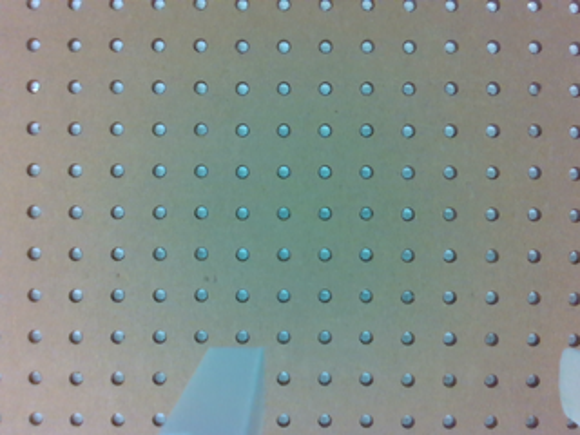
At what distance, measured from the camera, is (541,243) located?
1.119 ft

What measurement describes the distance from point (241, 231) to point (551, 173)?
192 mm

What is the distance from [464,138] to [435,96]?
0.031 m

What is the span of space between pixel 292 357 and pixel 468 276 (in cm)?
11.9

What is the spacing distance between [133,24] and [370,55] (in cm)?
14.5

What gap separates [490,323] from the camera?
342 millimetres

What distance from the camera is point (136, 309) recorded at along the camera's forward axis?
34.2cm

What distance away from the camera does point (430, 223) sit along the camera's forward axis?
34.1cm

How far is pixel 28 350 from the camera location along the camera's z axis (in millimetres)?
343

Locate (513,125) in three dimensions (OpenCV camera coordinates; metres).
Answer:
(0.135, -0.055, 0.340)

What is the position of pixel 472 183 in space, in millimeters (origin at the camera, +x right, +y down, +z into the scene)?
(110, -20, 340)

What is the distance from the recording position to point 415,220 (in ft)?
1.118

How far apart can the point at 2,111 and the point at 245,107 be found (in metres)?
0.147

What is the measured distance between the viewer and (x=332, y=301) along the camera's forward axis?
1.122 ft

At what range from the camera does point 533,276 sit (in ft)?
1.120

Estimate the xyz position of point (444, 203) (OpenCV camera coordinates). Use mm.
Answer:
(94, -8, 341)

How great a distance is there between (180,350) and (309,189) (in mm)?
127

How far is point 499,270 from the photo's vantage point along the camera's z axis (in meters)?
0.341
